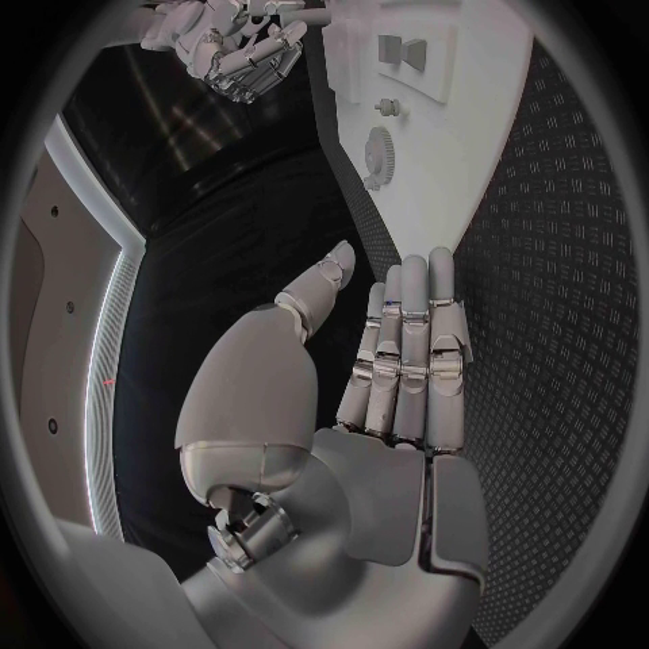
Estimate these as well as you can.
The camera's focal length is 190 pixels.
**Question:** Find the distance between the board at (446, 150) and the camera.
**Answer:** 4.0 inches

**Question:** Need the closer of pixel (399, 211) and pixel (253, 206) to the camera.
**Answer:** Pixel (399, 211)

**Question:** Please report the distance between the lens and pixel (184, 291).
**Answer:** 36.1 inches

**Question:** Where along the depth axis is pixel (467, 200), counting from the camera?
**Answer:** 4.0 inches

**Question:** How far does the camera sit from pixel (275, 126)?
**Answer:** 36.7 inches

**Question:** Find how much deeper pixel (340, 173) is than pixel (461, 248) in this image.
**Answer:** 13.0 inches

